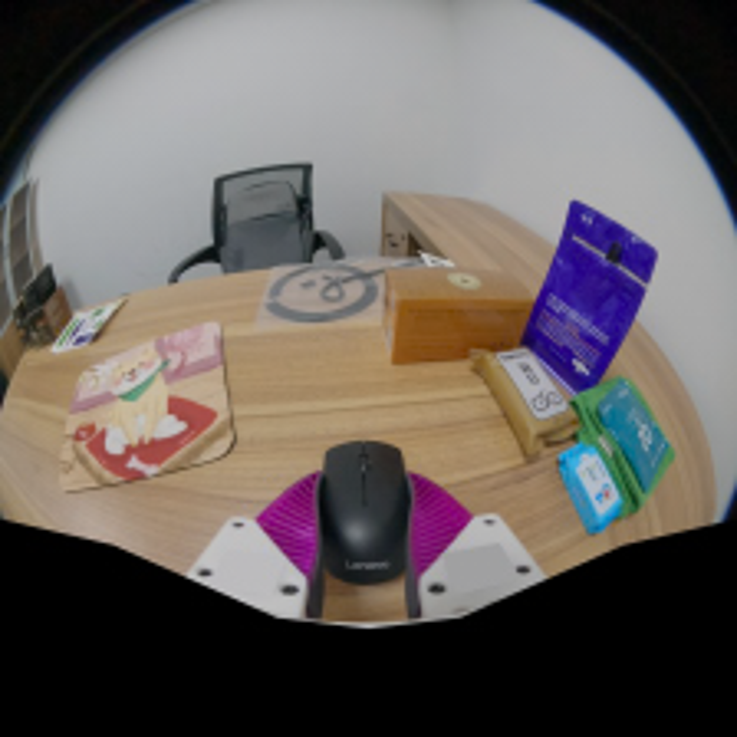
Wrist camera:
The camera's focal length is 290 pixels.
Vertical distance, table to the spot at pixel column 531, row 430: 2.7 centimetres
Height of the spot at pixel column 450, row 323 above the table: 4.8 centimetres
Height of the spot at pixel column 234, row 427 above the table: 0.0 centimetres
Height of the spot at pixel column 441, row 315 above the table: 5.8 centimetres
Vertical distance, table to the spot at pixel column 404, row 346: 2.3 centimetres
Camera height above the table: 20.4 centimetres
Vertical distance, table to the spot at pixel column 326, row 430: 0.0 centimetres
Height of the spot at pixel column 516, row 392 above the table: 3.1 centimetres
